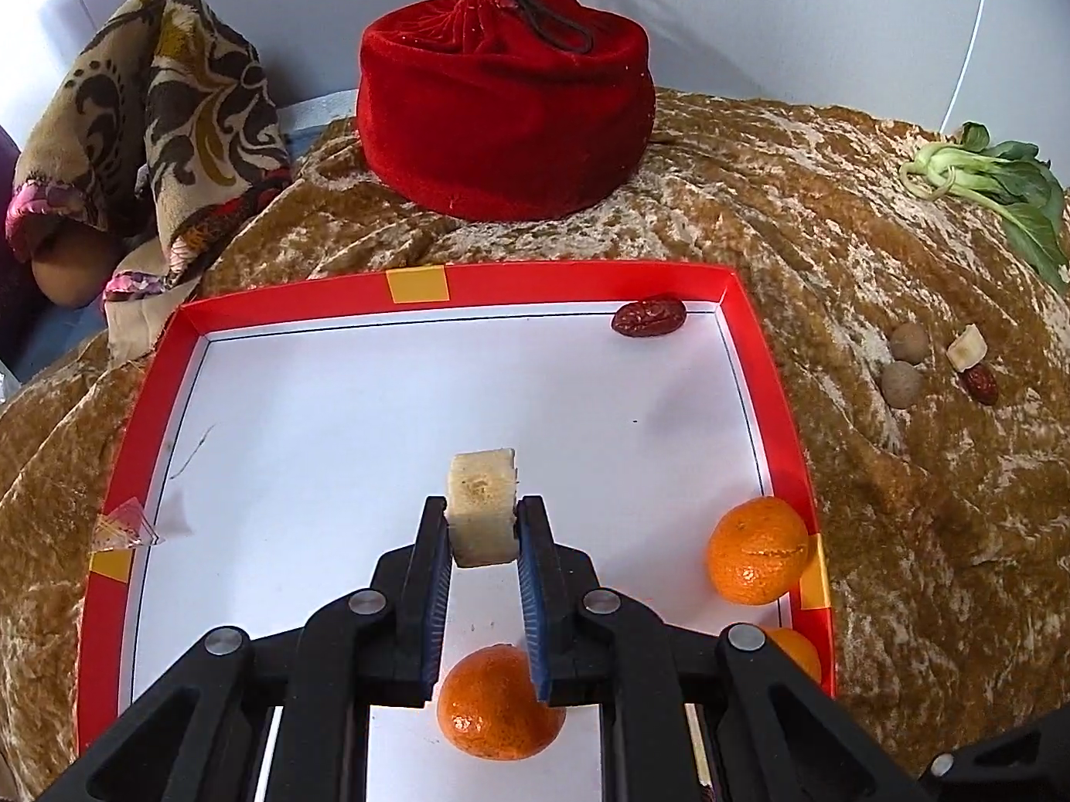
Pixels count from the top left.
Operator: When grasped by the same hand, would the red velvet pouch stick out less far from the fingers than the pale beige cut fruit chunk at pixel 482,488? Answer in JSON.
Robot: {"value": "no"}
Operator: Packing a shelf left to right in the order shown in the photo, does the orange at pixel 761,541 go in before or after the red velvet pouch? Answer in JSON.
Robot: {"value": "after"}
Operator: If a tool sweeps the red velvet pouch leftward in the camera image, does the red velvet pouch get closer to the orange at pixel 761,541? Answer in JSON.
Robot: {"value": "no"}
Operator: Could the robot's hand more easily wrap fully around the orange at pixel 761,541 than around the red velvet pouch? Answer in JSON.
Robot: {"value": "yes"}
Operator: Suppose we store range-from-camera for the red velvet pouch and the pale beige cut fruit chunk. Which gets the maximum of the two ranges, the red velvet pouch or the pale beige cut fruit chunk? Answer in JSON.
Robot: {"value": "the red velvet pouch"}
